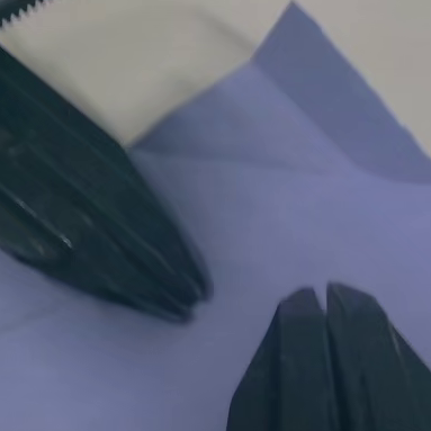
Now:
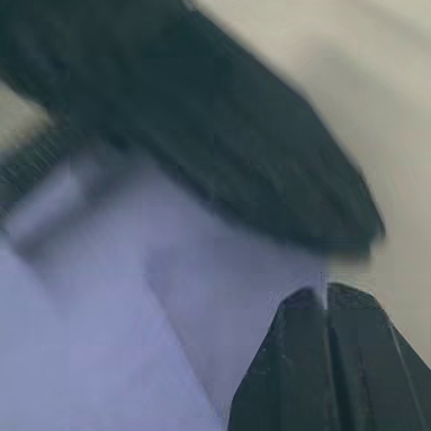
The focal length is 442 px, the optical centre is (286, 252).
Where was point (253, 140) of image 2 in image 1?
moved
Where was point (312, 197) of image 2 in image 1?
moved
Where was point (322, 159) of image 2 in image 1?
moved
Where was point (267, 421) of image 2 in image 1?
on the gripper
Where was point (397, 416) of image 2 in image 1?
on the gripper
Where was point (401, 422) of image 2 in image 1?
on the gripper
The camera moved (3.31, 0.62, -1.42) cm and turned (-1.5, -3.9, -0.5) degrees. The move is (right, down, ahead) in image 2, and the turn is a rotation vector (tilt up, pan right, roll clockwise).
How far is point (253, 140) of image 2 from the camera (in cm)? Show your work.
In image 1: it moved, so can't triangulate
Estimated depth ≈ 10.4 cm
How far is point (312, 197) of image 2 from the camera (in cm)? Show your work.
In image 1: it moved, so can't triangulate
Estimated depth ≈ 10.4 cm
